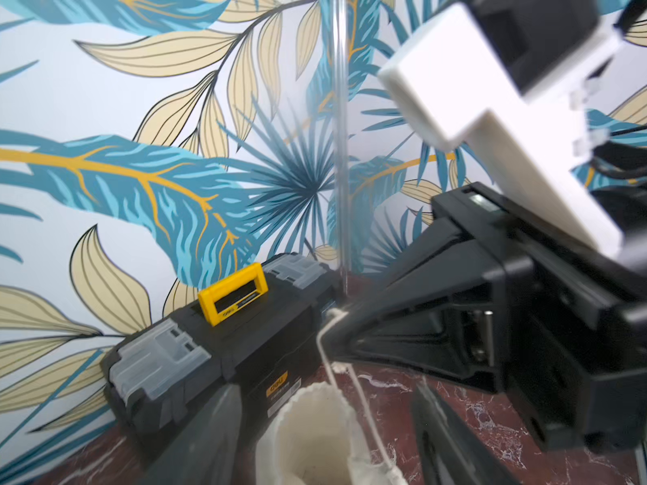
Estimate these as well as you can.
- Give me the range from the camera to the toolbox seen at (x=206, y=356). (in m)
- The toolbox seen at (x=206, y=356) is at a depth of 0.392 meters.
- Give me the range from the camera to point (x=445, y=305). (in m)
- Point (x=445, y=305) is at a depth of 0.109 meters.
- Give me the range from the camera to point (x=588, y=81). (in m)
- Point (x=588, y=81) is at a depth of 0.074 meters.
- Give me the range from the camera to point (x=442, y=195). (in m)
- Point (x=442, y=195) is at a depth of 0.146 meters.
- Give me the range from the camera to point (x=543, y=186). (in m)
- Point (x=543, y=186) is at a depth of 0.087 meters.
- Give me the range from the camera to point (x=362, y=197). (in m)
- Point (x=362, y=197) is at a depth of 0.869 meters.
